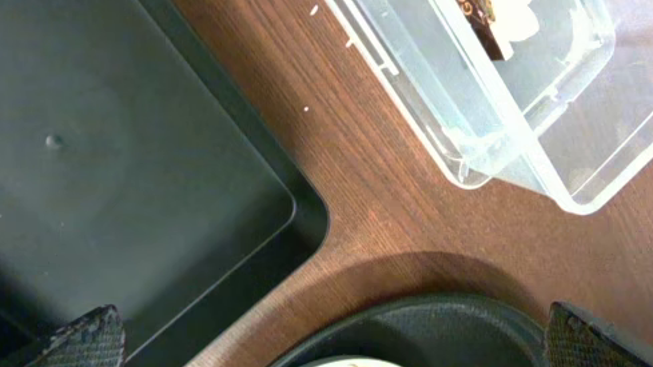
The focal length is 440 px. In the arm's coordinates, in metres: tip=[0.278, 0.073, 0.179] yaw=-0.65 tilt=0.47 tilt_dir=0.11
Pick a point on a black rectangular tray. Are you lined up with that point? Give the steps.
Black rectangular tray: pixel (112, 191)
Going straight down, the gripper lands at: (230, 189)
Error right in the image ≈ -0.065 m
Error up in the image ≈ 0.002 m
Image right, in the arm's axes = (cos(yaw), sin(yaw)) = (cos(-0.65), sin(-0.65)) = (0.796, -0.605)
Image up, in the arm's axes = (-sin(yaw), cos(yaw)) = (0.605, 0.796)
Move = error right × image right + error up × image up = -0.065 × (0.796, -0.605) + 0.002 × (0.605, 0.796) = (-0.051, 0.041) m
Goal = tip + move = (0.278, 0.073) + (-0.051, 0.041) = (0.227, 0.114) m
Distance to move = √((-0.051)² + 0.041²) = 0.065 m
Lined up (within 0.02 m)? 0.065 ≥ 0.02, so no
